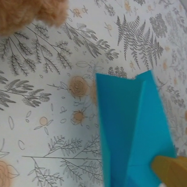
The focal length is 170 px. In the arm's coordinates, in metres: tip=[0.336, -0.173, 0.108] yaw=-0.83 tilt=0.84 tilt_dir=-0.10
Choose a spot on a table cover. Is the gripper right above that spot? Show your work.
Table cover: at (3, 110)
Going straight down, the gripper lands at: (15, 149)
Gap right in the image ≈ -0.013 m
Gap up in the image ≈ 0.038 m
Image right, in the arm's axes = (cos(yaw), sin(yaw)) = (cos(-0.83), sin(-0.83)) = (0.675, -0.738)
Image up, in the arm's axes = (-sin(yaw), cos(yaw)) = (0.738, 0.675)
Move = gap right × image right + gap up × image up = -0.013 × (0.675, -0.738) + 0.038 × (0.738, 0.675) = (0.019, 0.035) m
Target = tip + move = (0.336, -0.173) + (0.019, 0.035) = (0.355, -0.138) m
Distance to move = √(0.019² + 0.035²) = 0.040 m
Lined up (within 0.02 m)? 0.040 ≥ 0.02, so no
